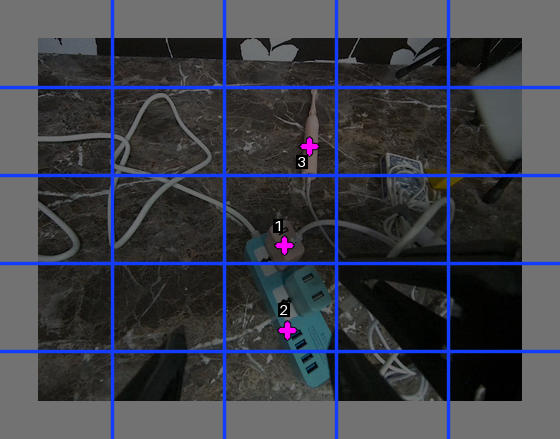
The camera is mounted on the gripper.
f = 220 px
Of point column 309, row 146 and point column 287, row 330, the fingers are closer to point column 287, row 330.
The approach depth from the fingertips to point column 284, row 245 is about 13 cm.
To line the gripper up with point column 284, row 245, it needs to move 3 cm to the right.
